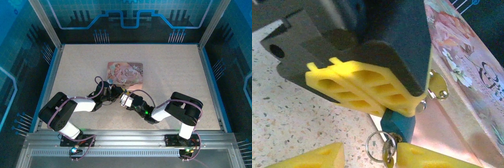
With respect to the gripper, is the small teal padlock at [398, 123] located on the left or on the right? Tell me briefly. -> right
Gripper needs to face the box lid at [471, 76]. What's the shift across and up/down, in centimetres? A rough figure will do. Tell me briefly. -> Just 9 centimetres right and 1 centimetre up.
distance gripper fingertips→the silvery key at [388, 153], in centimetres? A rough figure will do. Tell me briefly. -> Around 1 centimetre, I'd say.
